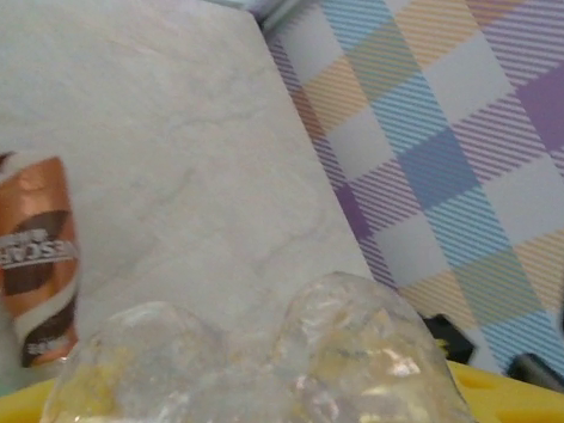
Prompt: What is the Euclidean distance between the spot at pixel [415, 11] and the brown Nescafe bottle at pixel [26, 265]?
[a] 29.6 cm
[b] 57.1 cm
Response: b

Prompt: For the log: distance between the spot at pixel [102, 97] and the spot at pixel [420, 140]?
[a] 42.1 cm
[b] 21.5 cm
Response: a

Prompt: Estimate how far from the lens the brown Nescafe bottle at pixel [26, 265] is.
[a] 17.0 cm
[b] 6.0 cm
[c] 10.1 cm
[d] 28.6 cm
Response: d

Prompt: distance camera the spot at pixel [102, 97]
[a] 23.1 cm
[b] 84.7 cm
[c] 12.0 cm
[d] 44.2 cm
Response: d

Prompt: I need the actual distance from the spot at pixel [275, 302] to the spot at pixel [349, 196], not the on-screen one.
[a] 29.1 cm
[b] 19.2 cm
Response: a

